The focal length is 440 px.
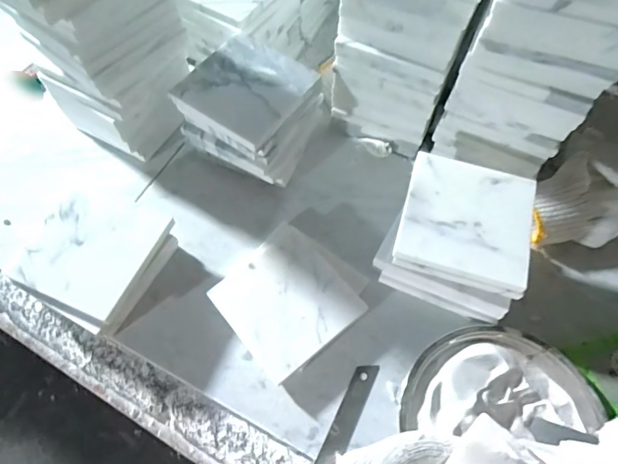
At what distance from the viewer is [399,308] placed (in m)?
0.394

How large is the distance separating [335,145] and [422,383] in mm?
259

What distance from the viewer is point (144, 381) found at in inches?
14.78

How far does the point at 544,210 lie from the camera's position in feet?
1.331

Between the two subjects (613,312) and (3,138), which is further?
(3,138)

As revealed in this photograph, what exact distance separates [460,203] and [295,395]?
207 mm

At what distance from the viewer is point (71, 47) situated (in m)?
0.324

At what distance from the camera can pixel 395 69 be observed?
38.1 cm

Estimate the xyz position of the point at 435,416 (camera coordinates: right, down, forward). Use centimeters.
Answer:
(9.4, 13.7, 32.5)

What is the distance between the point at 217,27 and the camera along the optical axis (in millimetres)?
452

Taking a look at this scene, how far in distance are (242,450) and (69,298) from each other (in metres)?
0.184

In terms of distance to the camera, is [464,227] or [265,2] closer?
[464,227]

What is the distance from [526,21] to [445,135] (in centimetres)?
13.9

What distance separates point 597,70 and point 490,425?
9.82 inches

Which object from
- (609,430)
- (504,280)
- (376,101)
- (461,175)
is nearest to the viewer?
(609,430)

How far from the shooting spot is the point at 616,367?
0.350 metres

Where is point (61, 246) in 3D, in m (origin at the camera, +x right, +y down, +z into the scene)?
(-0.204, 0.012, 0.363)

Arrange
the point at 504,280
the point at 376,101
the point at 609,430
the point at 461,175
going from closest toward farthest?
the point at 609,430, the point at 504,280, the point at 461,175, the point at 376,101

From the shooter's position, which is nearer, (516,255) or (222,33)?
(516,255)

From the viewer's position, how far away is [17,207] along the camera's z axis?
427mm

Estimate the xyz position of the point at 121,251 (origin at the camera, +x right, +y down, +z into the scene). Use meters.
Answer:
(-0.156, 0.017, 0.367)

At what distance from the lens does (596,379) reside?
13.61 inches

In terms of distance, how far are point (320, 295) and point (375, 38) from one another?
221 millimetres
